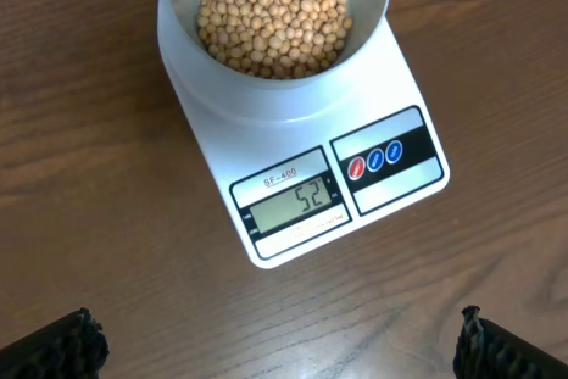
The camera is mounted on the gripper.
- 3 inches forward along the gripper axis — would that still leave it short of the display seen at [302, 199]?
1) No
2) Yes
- 2)
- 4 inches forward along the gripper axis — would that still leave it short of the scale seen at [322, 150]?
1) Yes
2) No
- 1)
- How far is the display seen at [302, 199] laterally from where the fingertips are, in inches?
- right 0.5 inches
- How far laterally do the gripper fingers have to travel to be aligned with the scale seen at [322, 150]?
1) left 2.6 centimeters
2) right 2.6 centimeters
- 2)
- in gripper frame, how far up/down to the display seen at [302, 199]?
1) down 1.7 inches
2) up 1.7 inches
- 1)
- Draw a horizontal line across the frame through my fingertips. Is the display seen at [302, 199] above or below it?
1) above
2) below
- 1)
